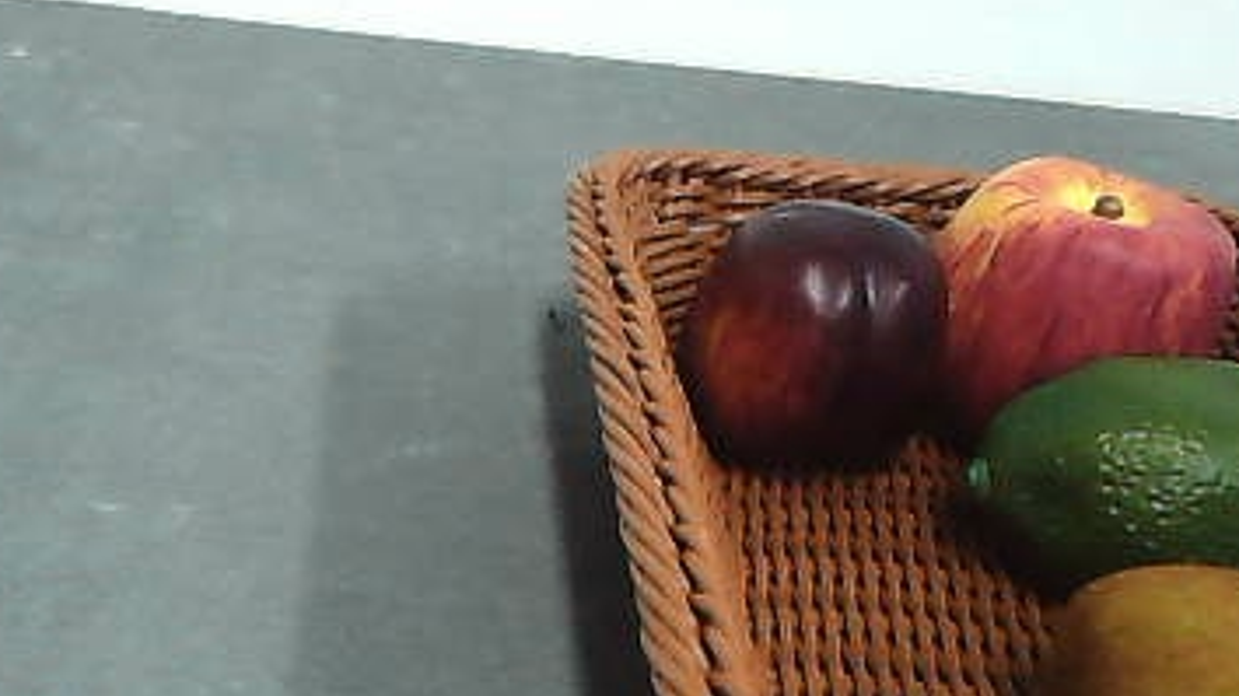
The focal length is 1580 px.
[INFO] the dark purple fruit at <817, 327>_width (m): 0.06
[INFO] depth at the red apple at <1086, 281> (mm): 366
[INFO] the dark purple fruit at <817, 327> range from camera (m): 0.37
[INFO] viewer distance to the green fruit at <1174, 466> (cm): 33
